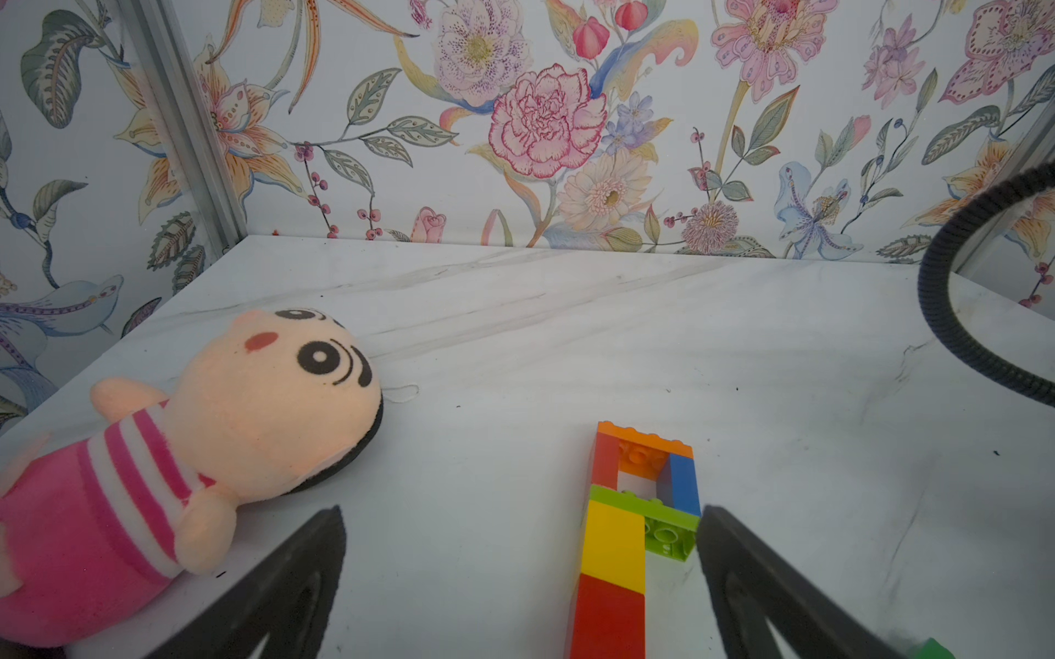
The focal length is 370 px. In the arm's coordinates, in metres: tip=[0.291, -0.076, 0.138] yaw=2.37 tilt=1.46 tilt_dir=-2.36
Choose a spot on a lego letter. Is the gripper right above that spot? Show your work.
Lego letter: at (615, 541)
Where the gripper would land: below the image
Offset right in the image ≈ 0.057 m
Offset up in the image ≈ 0.049 m
Image right, in the arm's axes = (cos(yaw), sin(yaw)) = (cos(2.37), sin(2.37)) = (-0.717, 0.697)
Image up, in the arm's axes = (-sin(yaw), cos(yaw)) = (-0.697, -0.717)
Move = offset right × image right + offset up × image up = 0.057 × (-0.717, 0.697) + 0.049 × (-0.697, -0.717) = (-0.075, 0.005) m
Goal = tip + move = (0.291, -0.076) + (-0.075, 0.005) = (0.216, -0.071) m
Length of the move = √((-0.075)² + 0.005²) = 0.075 m
Lined up (within 0.02 m)? 0.075 ≥ 0.02, so no
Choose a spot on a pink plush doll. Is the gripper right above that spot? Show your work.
Pink plush doll: at (227, 410)
Where the gripper would land: below the image
Offset right in the image ≈ -0.140 m
Offset up in the image ≈ 0.078 m
Image right, in the arm's axes = (cos(yaw), sin(yaw)) = (cos(2.37), sin(2.37)) = (-0.717, 0.697)
Image up, in the arm's axes = (-sin(yaw), cos(yaw)) = (-0.697, -0.717)
Move = offset right × image right + offset up × image up = -0.140 × (-0.717, 0.697) + 0.078 × (-0.697, -0.717) = (0.046, -0.154) m
Goal = tip + move = (0.291, -0.076) + (0.046, -0.154) = (0.337, -0.230) m
Length of the move = √(0.046² + (-0.154)²) = 0.161 m
Lined up (within 0.02 m)? 0.161 ≥ 0.02, so no
